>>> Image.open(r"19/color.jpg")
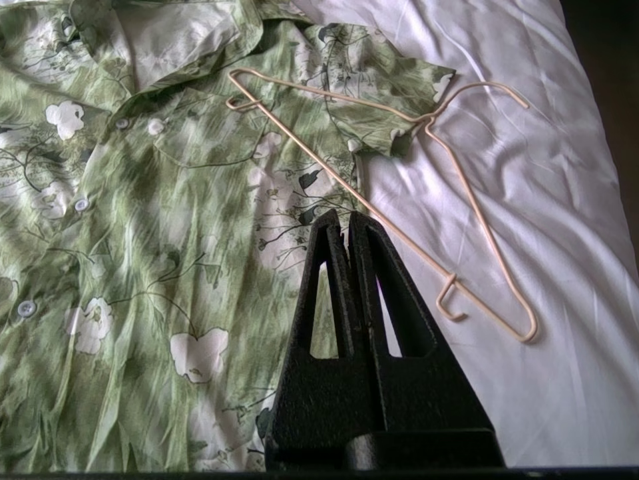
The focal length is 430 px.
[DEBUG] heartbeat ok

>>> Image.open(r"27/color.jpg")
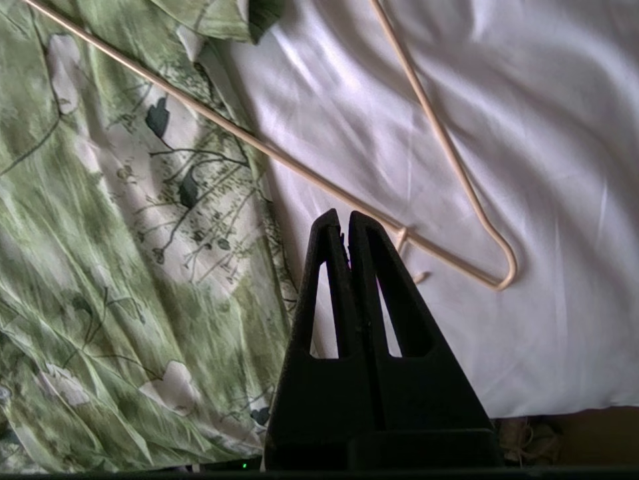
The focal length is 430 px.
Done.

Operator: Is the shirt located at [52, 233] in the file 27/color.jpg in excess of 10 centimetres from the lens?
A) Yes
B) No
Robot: A)
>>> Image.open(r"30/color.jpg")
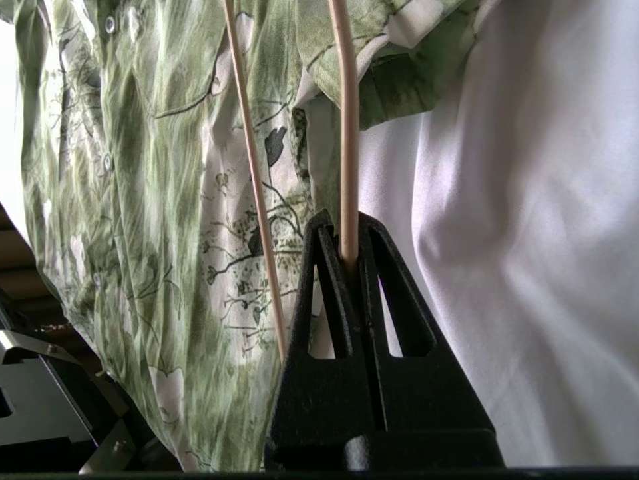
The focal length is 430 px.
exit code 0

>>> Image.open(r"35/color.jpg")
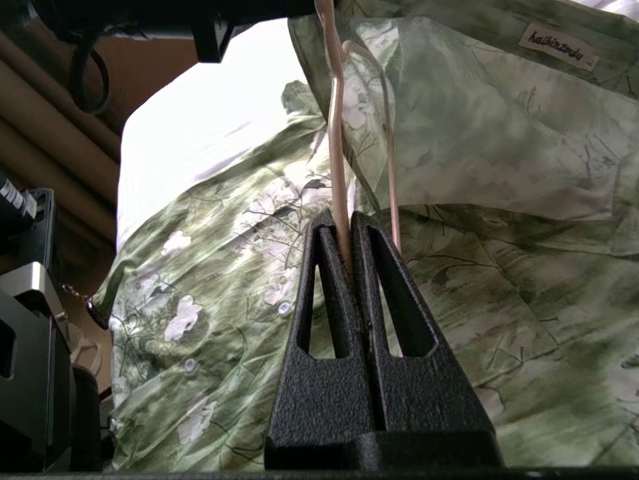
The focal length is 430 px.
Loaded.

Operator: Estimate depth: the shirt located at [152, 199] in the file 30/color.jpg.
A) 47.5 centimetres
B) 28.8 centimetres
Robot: B)
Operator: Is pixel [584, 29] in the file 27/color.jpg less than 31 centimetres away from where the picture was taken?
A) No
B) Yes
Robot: B)
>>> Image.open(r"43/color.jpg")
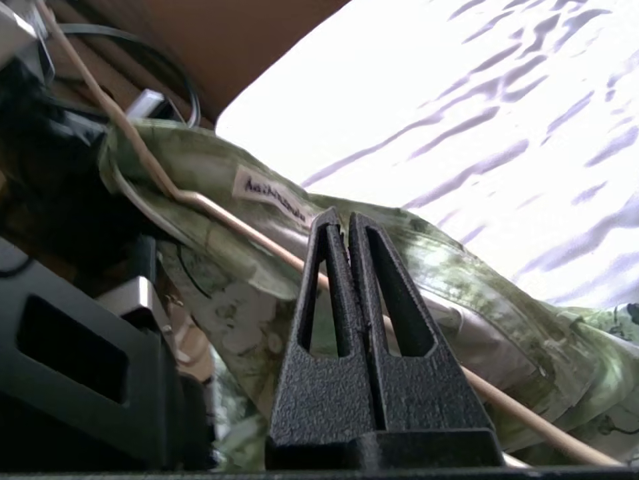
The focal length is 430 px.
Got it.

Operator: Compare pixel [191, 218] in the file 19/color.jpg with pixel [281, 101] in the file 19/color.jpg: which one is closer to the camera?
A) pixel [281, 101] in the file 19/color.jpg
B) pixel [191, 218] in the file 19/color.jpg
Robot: B)
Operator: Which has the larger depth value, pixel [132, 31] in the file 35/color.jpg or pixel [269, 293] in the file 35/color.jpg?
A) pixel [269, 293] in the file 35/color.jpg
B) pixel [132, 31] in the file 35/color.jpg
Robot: A)
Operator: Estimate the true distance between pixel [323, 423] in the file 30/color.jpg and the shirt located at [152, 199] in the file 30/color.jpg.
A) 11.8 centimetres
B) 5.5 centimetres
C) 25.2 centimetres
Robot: C)
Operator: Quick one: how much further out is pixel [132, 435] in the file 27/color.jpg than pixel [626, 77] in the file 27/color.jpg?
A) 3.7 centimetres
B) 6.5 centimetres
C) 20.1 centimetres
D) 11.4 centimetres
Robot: D)
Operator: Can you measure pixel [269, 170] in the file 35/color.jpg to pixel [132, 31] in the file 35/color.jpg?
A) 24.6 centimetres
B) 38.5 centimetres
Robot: A)
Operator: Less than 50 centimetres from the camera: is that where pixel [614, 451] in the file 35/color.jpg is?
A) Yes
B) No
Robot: A)
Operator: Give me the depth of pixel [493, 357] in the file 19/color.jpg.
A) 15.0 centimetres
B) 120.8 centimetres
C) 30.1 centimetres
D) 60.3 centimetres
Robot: C)
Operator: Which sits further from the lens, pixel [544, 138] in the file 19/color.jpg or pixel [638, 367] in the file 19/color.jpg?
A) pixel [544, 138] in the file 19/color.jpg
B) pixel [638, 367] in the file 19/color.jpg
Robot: A)
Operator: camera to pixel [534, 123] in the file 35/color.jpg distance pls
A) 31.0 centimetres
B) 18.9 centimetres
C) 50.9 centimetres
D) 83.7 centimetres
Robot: A)
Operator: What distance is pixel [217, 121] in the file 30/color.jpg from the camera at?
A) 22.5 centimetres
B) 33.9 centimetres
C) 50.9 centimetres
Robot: A)
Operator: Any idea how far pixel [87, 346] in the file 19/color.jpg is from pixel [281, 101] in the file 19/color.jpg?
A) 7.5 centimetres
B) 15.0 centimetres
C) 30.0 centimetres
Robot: C)
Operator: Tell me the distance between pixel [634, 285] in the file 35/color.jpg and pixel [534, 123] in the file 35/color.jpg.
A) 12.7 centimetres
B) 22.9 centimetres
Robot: A)
